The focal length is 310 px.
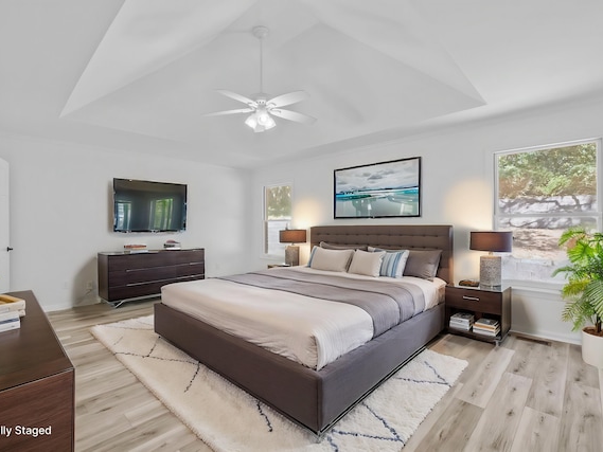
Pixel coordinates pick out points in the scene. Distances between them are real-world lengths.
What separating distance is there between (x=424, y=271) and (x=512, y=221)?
3.94 ft

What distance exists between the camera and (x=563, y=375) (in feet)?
8.79

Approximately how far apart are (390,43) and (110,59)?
2.54 m

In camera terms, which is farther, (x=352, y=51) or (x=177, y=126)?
(x=177, y=126)

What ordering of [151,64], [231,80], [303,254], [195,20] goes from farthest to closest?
1. [303,254]
2. [231,80]
3. [151,64]
4. [195,20]

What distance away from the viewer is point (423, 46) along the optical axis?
8.98 ft

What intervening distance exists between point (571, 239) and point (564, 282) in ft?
1.57

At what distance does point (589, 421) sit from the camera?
6.77 feet

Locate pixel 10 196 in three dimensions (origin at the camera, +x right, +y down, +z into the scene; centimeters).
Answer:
(-400, -41, 414)

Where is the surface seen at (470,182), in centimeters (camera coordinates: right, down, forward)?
(218, -56, 406)

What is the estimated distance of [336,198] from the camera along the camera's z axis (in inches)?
213

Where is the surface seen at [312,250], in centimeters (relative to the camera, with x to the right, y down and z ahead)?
(18, 41, 522)

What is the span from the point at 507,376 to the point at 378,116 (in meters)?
3.14

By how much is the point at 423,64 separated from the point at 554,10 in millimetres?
1064

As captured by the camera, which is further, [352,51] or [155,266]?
[155,266]

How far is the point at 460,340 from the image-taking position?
3495 millimetres

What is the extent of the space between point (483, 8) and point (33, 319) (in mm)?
3416

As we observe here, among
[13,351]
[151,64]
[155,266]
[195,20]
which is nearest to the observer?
[13,351]

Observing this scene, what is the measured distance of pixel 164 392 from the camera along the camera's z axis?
2.33 metres

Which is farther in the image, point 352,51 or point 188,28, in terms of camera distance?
point 352,51

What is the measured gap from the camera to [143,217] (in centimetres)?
527

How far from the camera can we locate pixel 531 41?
2.42 metres

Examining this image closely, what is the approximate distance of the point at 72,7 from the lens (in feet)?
6.73
